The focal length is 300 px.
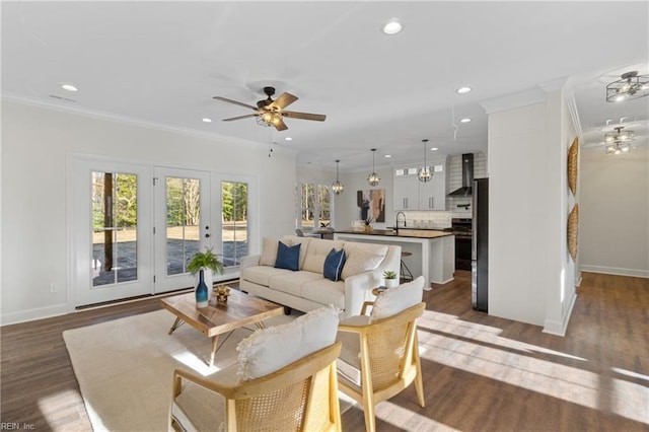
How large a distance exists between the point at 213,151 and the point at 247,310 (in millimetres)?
3670

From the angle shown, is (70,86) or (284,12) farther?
(70,86)

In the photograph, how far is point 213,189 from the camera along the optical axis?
18.6 feet

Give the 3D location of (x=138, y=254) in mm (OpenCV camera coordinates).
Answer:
(-2964, 606, 4793)

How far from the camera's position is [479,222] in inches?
165

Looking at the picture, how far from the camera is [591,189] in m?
6.76

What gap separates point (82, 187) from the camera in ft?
14.0

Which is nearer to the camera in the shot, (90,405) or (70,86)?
(90,405)

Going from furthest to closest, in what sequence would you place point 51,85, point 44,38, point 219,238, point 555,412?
point 219,238, point 51,85, point 44,38, point 555,412

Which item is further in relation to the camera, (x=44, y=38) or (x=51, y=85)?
(x=51, y=85)

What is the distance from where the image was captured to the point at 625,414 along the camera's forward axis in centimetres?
209

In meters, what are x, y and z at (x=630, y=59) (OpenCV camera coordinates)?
(2.84, -1.45, 2.79)

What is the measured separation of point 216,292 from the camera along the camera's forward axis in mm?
3318

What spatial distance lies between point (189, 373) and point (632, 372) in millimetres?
3569

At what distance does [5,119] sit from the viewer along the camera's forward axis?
145 inches

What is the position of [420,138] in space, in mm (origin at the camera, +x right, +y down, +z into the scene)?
(1897, -1536, 5957)

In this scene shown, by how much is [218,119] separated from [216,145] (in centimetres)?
109

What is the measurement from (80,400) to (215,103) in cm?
341

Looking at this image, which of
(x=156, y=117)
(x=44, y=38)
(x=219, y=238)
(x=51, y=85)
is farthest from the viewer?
(x=219, y=238)

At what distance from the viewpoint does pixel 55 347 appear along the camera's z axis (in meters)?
3.09

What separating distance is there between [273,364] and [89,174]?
4.61 metres

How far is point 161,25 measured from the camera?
2311mm

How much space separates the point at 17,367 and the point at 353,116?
4.67 m
